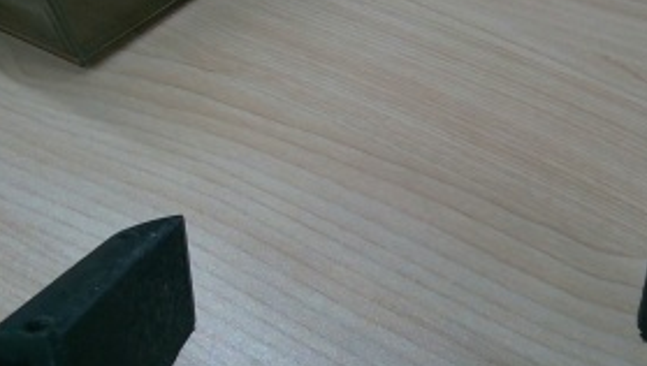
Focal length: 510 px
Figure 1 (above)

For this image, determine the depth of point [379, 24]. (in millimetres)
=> Somewhere near 223 millimetres.
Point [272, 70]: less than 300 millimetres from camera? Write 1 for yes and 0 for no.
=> 1
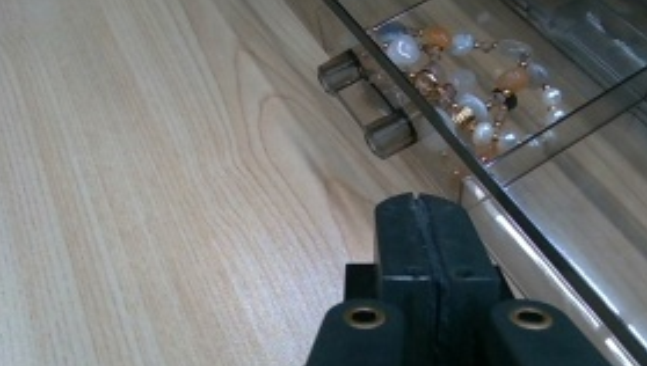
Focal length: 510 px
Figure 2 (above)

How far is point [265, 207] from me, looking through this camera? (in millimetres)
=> About 155 millimetres.
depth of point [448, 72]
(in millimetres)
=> 144 millimetres from the camera.
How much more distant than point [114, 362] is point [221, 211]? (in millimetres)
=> Something like 26 millimetres.
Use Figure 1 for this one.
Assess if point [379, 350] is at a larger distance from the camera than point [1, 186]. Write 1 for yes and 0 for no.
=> 0
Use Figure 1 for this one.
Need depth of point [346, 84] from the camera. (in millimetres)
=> Roughly 197 millimetres.
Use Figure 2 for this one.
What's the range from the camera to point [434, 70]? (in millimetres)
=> Around 146 millimetres.
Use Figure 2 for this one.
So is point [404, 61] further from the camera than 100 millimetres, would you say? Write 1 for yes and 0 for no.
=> 1
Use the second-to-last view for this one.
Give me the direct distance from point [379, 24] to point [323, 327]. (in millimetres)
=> Around 142 millimetres.
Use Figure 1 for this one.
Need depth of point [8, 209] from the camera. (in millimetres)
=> That's 165 millimetres.
